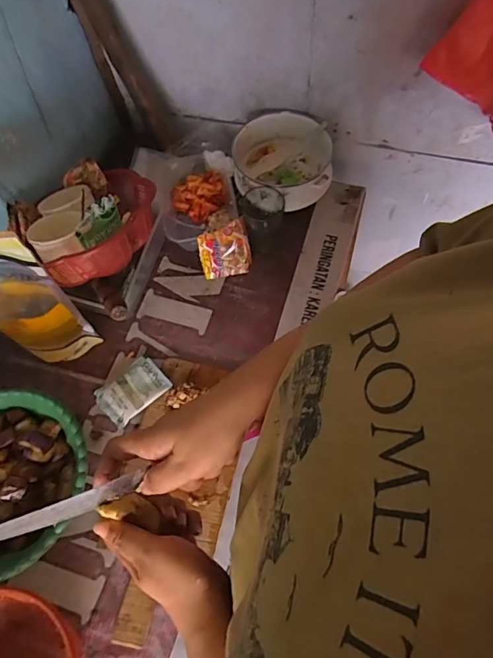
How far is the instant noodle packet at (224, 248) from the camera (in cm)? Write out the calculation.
Opposite edges: (232, 220), (245, 274)
Physical size ~ 8.9 cm
Size in the image = sqrt((245 - 232)**2 + (274 - 220)**2) = 56 px
Focal length ~ 450 px
Distance = focal length * physical size / size in the image = 450 * 8.9 / 56 = 71.5 cm
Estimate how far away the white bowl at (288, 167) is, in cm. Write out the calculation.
Opposite edges: (285, 110), (285, 213)
Physical size ~ 17.7 cm
Size in the image = 213 - 110 = 103 px
Distance = focal length * physical size / size in the image = 450 * 17.7 / 103 = 77.3 cm
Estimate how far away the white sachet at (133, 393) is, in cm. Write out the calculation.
Opposite edges: (103, 414), (159, 368)
Physical size ~ 10.4 cm
Size in the image = sqrt((159 - 103)**2 + (414 - 368)**2) = 72 px
Distance = focal length * physical size / size in the image = 450 * 10.4 / 72 = 65.0 cm
